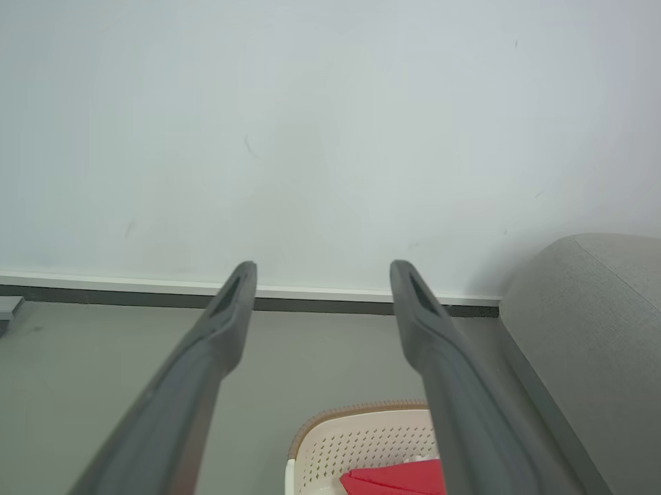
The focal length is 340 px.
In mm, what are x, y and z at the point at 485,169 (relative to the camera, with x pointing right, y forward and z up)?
(284, 618, 143)

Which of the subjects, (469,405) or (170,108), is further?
(170,108)

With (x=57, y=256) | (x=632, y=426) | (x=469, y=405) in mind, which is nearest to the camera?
(x=469, y=405)

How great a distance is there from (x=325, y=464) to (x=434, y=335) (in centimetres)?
44.7

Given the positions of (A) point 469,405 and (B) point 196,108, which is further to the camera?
(B) point 196,108

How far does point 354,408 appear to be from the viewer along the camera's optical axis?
430 mm

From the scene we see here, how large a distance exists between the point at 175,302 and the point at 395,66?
0.59 metres

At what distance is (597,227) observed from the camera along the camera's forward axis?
74.4 centimetres

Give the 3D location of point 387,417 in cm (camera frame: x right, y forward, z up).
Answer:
(7.6, 44.9, -22.6)

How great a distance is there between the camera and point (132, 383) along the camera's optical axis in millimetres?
527

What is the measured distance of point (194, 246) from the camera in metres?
0.60

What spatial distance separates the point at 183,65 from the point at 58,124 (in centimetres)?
20.5

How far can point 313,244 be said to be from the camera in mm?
647

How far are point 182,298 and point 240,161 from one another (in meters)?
0.31

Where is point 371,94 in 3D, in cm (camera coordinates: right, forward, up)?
(6.3, 51.0, 23.5)

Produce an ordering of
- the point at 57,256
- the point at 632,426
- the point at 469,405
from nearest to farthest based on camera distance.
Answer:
the point at 469,405 → the point at 632,426 → the point at 57,256

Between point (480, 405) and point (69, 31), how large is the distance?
0.58 m

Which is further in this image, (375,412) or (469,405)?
(375,412)

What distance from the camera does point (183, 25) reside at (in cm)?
41.8

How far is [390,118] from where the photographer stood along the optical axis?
1.757 feet

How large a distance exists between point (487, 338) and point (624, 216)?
406 millimetres

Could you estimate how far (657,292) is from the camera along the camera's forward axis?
0.47 metres

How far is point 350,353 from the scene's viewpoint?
2.203ft
